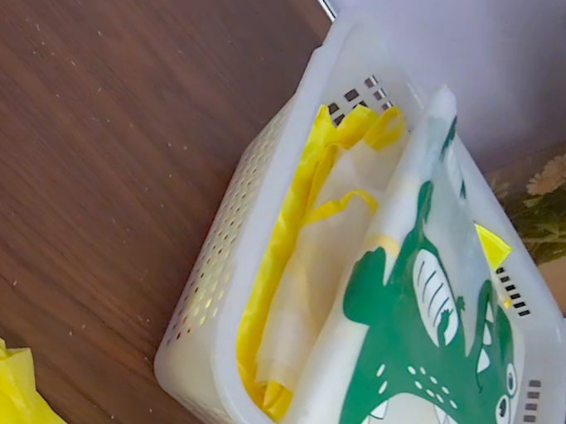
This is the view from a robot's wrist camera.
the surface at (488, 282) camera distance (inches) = 18.4
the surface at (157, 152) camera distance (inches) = 15.5
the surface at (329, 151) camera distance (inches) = 16.1
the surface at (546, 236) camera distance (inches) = 23.6
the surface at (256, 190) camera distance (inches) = 12.5
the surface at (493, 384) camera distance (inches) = 17.6
